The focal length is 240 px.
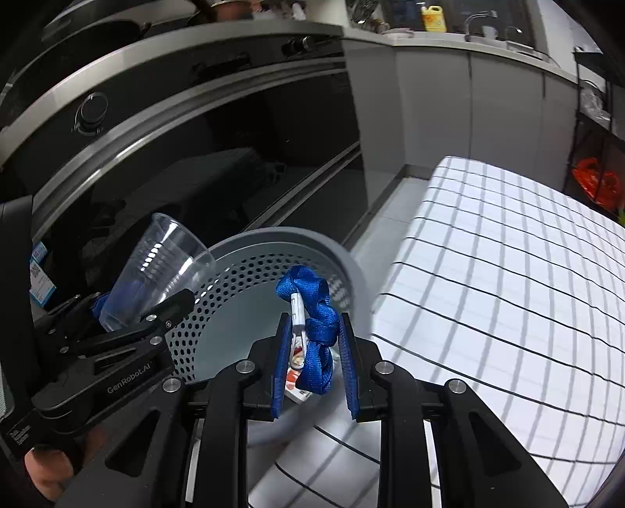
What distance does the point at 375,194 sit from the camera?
0.939 meters

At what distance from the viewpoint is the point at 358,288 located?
0.711ft

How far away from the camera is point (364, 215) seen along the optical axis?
91.7 cm

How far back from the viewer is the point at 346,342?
95mm

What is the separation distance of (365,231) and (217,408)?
0.964 metres

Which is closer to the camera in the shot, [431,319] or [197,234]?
[431,319]

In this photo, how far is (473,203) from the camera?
30.4 centimetres

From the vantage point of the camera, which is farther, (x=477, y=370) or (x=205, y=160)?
(x=205, y=160)

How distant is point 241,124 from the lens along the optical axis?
0.371m

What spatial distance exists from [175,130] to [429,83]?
1083mm

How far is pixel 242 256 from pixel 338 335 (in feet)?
0.826

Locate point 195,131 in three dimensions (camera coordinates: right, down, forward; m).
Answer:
(-0.190, -0.217, 0.309)

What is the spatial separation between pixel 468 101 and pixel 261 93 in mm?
948

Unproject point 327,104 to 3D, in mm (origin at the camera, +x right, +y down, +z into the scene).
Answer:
(37, -430, 533)

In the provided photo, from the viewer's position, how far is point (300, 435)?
15.5cm

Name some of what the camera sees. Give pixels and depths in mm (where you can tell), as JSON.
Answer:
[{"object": "cup", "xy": [156, 270]}, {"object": "white black-checked cloth", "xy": [508, 274], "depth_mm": 209}, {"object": "white tag", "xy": [298, 311], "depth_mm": 115}]

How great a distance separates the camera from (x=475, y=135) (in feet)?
2.646
